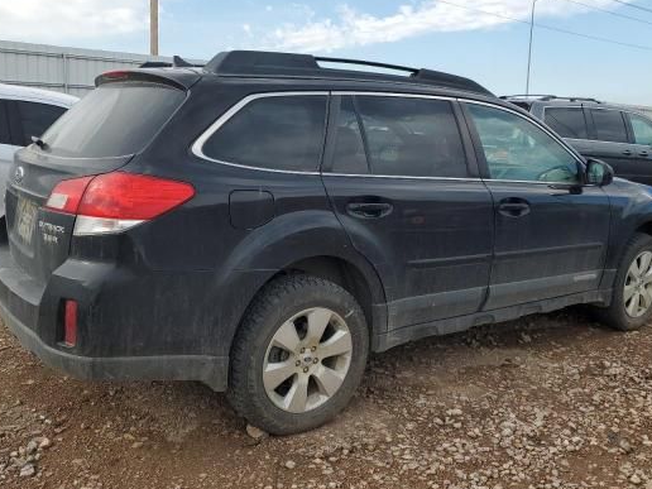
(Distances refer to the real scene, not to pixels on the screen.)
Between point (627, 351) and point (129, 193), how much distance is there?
11.1ft

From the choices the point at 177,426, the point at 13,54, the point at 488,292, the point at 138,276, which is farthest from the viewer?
the point at 13,54

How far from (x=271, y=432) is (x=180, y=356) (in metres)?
0.61

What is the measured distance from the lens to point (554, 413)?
346 cm

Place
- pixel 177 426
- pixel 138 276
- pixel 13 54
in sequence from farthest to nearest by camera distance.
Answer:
pixel 13 54 > pixel 177 426 > pixel 138 276

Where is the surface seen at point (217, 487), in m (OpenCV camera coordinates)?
(-0.43, 0.97, 2.74)

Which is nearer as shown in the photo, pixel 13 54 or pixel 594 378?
pixel 594 378

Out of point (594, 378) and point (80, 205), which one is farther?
point (594, 378)

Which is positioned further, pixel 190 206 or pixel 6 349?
pixel 6 349

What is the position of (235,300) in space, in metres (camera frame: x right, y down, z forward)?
(-0.37, 0.23, 2.82)

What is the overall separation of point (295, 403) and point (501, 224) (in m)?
1.55

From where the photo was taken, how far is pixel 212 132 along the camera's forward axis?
9.35ft

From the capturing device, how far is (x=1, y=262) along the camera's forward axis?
3.37 m

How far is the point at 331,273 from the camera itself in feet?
10.6

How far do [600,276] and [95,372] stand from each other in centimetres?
332

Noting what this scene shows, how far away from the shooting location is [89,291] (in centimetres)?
257

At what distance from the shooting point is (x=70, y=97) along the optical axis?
729 cm

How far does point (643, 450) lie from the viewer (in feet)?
10.3

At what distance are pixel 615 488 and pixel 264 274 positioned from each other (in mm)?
1719

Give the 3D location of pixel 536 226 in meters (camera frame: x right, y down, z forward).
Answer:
(1.24, -0.10, 3.96)

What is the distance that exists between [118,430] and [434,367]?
5.95 feet

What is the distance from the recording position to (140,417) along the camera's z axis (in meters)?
3.27

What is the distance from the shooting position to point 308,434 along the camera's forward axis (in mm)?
3157
